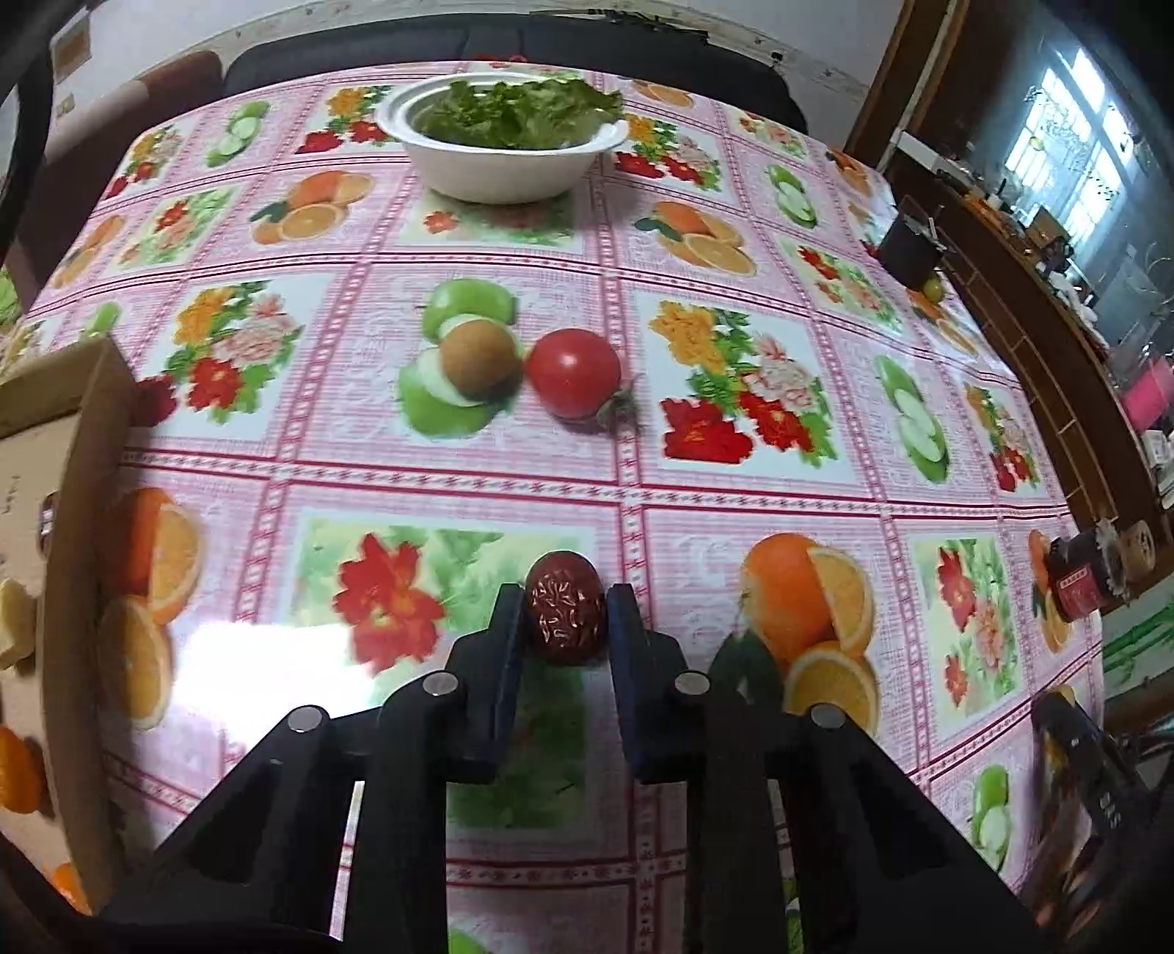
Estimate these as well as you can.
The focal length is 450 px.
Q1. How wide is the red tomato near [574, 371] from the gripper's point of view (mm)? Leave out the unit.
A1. 35

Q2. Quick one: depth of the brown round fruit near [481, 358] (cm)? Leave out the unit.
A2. 14.9

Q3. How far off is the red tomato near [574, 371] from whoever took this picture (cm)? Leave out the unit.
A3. 14.3

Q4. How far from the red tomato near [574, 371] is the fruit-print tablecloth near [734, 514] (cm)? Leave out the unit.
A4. 7.5

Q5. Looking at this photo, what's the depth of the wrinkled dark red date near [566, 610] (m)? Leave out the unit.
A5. 0.109

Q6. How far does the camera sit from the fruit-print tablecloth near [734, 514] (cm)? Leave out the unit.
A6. 15.4

